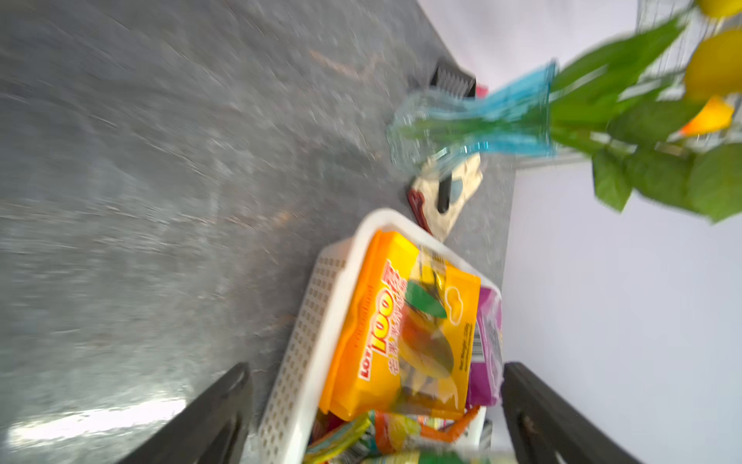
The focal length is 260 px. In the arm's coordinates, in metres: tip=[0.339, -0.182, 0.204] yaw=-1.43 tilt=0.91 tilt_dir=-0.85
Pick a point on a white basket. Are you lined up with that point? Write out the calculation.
White basket: pixel (313, 358)
Going straight down, the gripper lands at: (213, 288)
Error right in the image ≈ 0.032 m
Error up in the image ≈ -0.034 m
Image right, in the arm's axes = (cos(yaw), sin(yaw)) = (cos(-1.43), sin(-1.43)) = (0.140, -0.990)
Image up, in the arm's axes = (-sin(yaw), cos(yaw)) = (0.990, 0.140)
Move = error right · image right + error up · image up = 0.032 · (0.140, -0.990) + (-0.034) · (0.990, 0.140) = (-0.029, -0.036) m
New position = tip + move = (0.339, -0.182) + (-0.029, -0.036) = (0.310, -0.218) m
Distance to move = √((-0.029)² + (-0.036)²) = 0.046 m
Lined up (within 0.02 m)? 0.046 ≥ 0.02, so no
